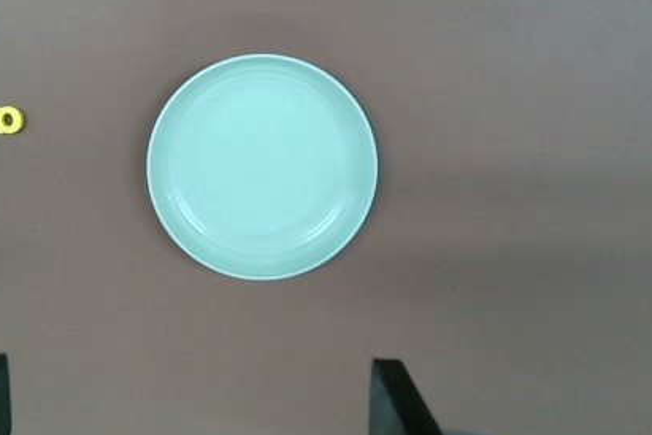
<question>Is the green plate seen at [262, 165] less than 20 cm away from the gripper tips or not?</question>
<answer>No.</answer>
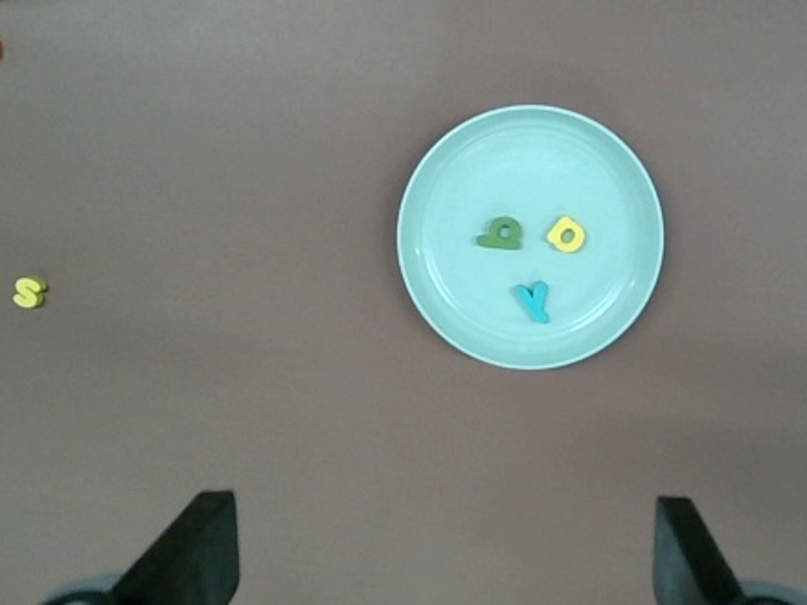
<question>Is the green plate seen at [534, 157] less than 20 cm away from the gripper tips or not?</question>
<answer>No.</answer>
